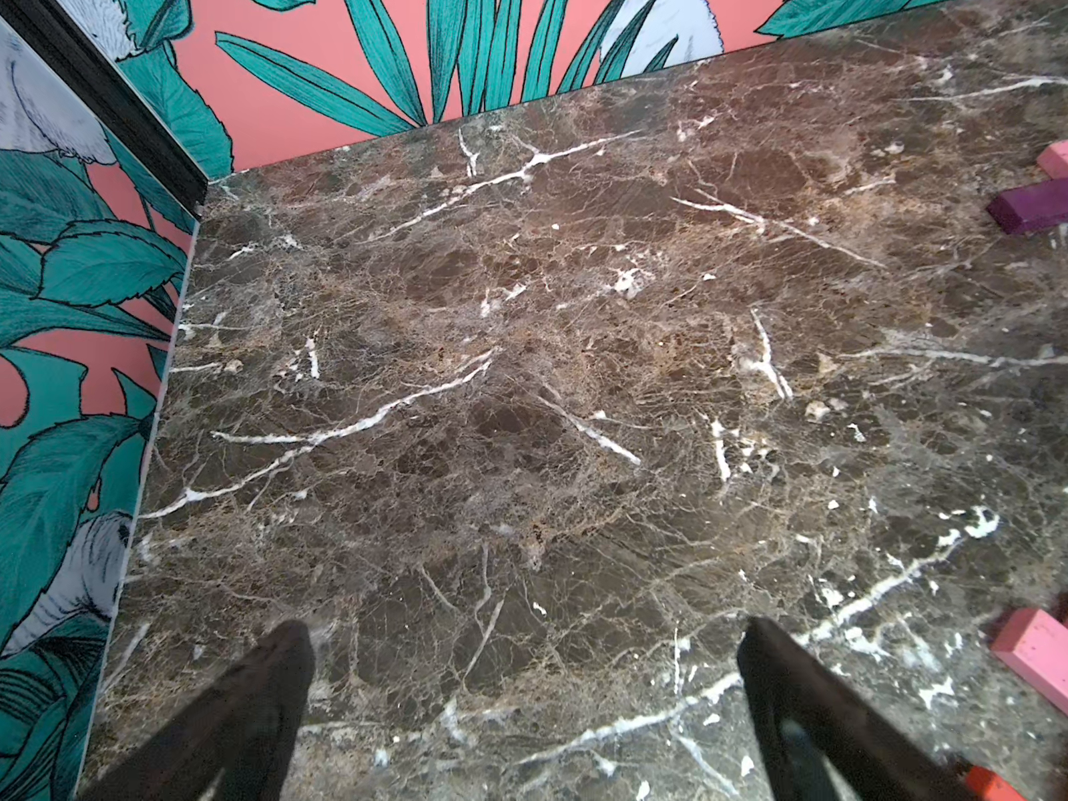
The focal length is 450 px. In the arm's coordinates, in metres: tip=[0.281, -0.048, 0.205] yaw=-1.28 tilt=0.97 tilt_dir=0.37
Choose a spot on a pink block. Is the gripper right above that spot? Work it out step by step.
Pink block: at (1034, 655)
Going straight down, the gripper lands at: (561, 646)
Offset right in the picture: about 0.235 m
Offset up in the picture: about -0.003 m
Picture right, in the arm's axes = (cos(yaw), sin(yaw)) = (cos(-1.28), sin(-1.28)) = (0.287, -0.958)
Picture up, in the arm's axes = (-sin(yaw), cos(yaw)) = (0.958, 0.287)
Move = offset right * picture right + offset up * picture up = 0.235 * (0.287, -0.958) + (-0.003) * (0.958, 0.287) = (0.065, -0.226) m
New position = tip + move = (0.281, -0.048) + (0.065, -0.226) = (0.346, -0.274) m
Distance to move = sqrt(0.065^2 + (-0.226)^2) = 0.235 m
Lined up (within 0.02 m)? 0.235 >= 0.02, so no
